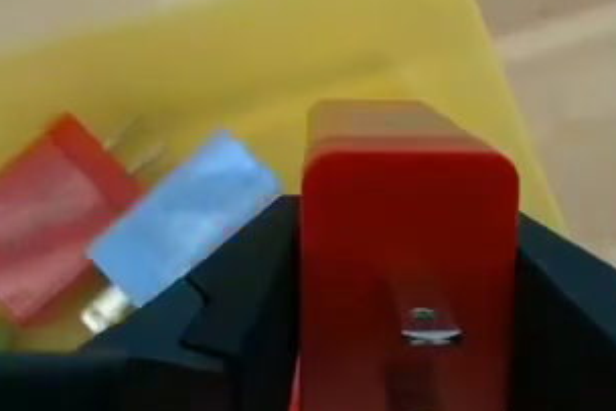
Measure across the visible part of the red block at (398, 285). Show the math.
True size ≈ 2.7 cm
Endpoints: (300, 282), (513, 289)
Size in pixels = sqrt((513 - 300)^2 + (289 - 282)^2) = 213 px
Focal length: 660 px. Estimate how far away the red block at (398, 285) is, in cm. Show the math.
Depth = focal length * true size / size in pixels = 660 * 2.7 / 213 = 8.4 cm
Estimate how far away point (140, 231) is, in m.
0.193
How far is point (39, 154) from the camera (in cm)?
21.5
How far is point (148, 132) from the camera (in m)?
0.249
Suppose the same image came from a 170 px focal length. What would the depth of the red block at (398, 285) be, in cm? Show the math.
Depth = focal length * true size / size in pixels = 170 * 2.7 / 213 = 2.2 cm
